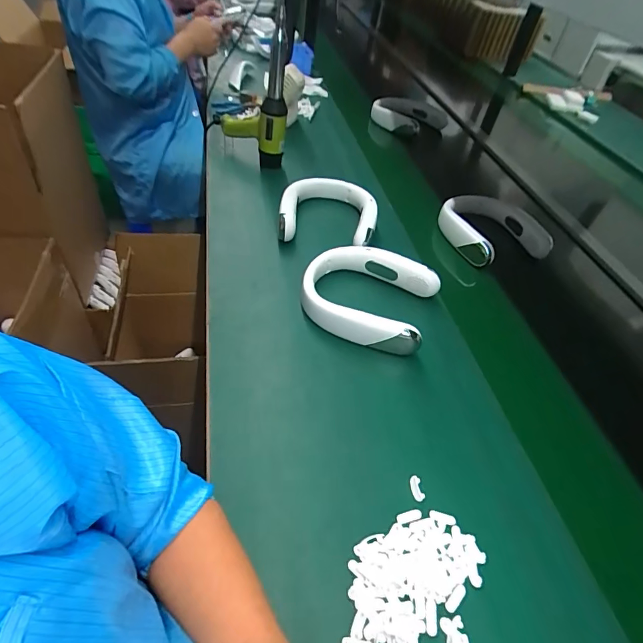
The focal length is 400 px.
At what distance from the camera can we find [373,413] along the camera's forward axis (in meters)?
0.529

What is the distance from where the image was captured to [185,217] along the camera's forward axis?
1200 millimetres

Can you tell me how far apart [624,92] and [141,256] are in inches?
62.53

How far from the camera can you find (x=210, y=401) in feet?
1.688

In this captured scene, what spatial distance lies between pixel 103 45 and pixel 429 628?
100.8cm

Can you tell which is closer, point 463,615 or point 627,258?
point 463,615

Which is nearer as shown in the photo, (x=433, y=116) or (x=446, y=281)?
(x=446, y=281)

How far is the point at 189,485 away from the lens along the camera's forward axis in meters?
0.363

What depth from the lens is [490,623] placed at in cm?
39.3

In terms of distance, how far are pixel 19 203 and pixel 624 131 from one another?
1579 mm

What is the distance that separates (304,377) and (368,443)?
0.124 m

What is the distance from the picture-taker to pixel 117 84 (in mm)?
806

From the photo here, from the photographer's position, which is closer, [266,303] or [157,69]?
[266,303]

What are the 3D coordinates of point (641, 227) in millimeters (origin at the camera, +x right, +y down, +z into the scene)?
(1049, -307, 1325)

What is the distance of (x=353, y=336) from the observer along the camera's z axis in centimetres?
59.0

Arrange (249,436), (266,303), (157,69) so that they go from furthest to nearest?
(157,69), (266,303), (249,436)

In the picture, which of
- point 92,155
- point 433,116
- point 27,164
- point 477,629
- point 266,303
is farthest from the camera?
point 92,155

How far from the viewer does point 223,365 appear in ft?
1.806

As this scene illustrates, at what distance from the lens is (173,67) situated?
836 millimetres

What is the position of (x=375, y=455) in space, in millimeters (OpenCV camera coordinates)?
(66, 162, 489)

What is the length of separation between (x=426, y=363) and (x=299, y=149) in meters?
0.606

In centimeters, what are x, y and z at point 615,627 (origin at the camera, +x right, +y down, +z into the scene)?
(29.9, 31.1, 41.1)

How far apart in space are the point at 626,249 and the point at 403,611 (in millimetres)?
1482
